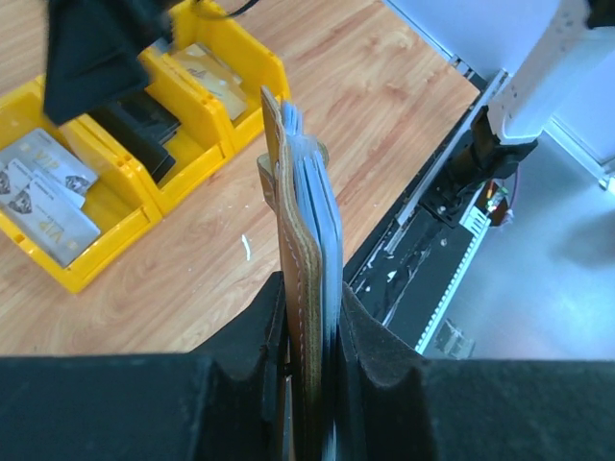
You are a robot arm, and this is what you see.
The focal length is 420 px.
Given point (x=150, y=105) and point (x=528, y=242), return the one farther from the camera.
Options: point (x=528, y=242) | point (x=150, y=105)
point (x=528, y=242)

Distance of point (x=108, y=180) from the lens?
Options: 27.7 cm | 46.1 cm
46.1 cm

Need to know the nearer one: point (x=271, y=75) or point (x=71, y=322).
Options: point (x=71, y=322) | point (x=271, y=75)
point (x=71, y=322)

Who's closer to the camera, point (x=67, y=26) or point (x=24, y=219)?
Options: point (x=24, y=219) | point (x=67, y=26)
point (x=67, y=26)

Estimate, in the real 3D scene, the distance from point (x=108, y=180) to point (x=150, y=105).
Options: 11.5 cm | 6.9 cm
11.5 cm

